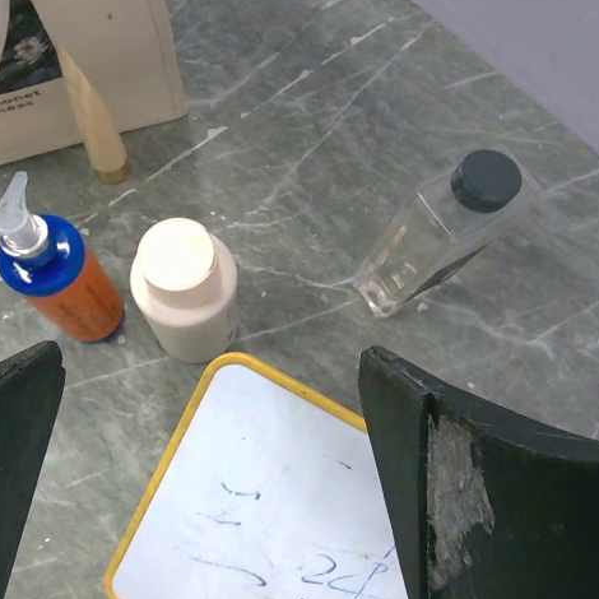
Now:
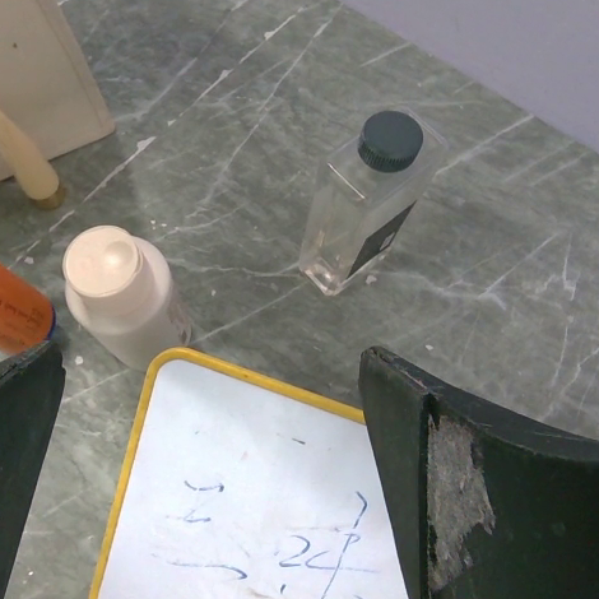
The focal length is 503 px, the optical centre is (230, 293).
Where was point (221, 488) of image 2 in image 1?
[257, 496]
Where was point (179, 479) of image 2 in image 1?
[216, 480]
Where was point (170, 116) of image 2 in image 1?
[244, 108]
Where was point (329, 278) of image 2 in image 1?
[384, 300]
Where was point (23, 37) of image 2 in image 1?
[119, 9]
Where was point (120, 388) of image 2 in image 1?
[157, 373]
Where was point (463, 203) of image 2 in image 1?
[527, 245]
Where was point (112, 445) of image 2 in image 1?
[143, 429]
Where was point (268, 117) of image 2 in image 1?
[342, 126]
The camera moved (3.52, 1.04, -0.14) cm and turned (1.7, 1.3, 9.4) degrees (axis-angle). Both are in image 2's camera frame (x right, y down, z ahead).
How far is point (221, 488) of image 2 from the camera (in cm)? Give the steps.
Match in image 1: (257, 496)
Lens distortion: small
Without the rotation = (257, 496) rotated by (-1.7, -1.3, -9.4) degrees = (280, 507)
Disparity in x = 280 - 221 = 59 px
Pixels from centre = 280 - 230 = 50 px
Depth = (focal length · move right - pixels from centre · move ahead) / disparity = (503 · 3.52 - 50 · (-0.14)) / 59 = (1770.56 - (-7)) / 59 = 1777.56 / 59 = 30.1 cm
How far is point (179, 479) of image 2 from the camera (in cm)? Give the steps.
Match in image 1: (216, 480)
Lens distortion: small
Without the rotation = (216, 480) rotated by (-1.7, -1.3, -9.4) degrees = (237, 498)
Disparity in x = 237 - 179 = 58 px
Pixels from centre = 237 - 230 = 7 px
Depth = (focal length · move right - pixels from centre · move ahead) / disparity = (503 · 3.52 - 7 · (-0.14)) / 58 = (1770.56 - (-0.98)) / 58 = 1771.54 / 58 = 30.5 cm
